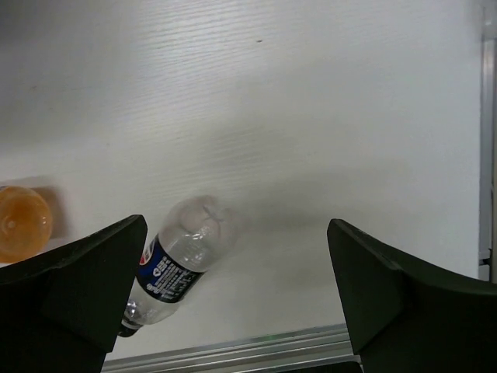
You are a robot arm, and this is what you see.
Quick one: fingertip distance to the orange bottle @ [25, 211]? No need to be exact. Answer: 0.22 m
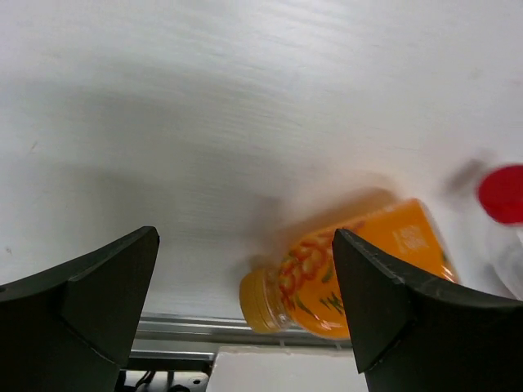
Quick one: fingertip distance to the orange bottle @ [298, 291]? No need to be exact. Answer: 0.05 m
